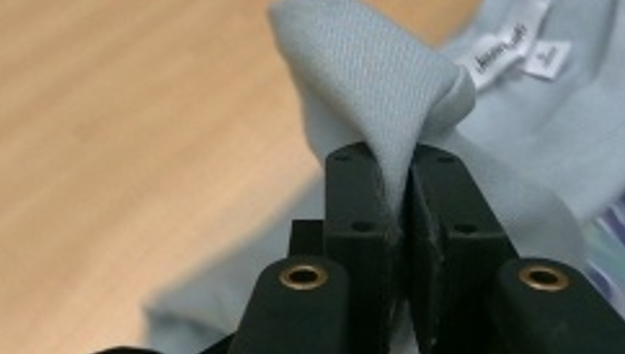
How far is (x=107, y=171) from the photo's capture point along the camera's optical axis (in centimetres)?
26.5

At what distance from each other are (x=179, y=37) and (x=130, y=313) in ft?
0.530

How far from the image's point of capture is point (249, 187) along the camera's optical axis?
0.251 meters

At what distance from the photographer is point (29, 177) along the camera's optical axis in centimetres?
26.8

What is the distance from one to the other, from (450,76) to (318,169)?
12.5 cm

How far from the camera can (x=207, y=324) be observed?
0.209 meters

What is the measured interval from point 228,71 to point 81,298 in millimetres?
134

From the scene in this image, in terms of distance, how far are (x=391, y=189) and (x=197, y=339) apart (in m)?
0.132

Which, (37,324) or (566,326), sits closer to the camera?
(566,326)

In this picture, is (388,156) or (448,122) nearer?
(388,156)

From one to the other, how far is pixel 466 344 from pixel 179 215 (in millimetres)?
184

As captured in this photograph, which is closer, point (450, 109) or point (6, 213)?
point (450, 109)

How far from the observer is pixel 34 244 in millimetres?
246

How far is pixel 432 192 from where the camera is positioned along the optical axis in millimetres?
92

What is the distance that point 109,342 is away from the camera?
21.7 centimetres

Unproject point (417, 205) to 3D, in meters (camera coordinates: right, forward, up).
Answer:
(0.018, 0.094, -0.005)

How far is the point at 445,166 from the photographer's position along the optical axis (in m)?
0.101

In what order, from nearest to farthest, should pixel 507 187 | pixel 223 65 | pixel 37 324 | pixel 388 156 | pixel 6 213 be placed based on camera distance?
pixel 388 156 → pixel 507 187 → pixel 37 324 → pixel 6 213 → pixel 223 65

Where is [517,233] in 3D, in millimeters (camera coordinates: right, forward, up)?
(48, 128, -13)

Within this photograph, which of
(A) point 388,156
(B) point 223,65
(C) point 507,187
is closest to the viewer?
(A) point 388,156

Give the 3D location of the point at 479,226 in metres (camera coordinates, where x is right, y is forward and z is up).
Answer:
(0.024, 0.081, -0.007)

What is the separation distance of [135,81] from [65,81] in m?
0.038

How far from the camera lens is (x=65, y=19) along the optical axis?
334 millimetres
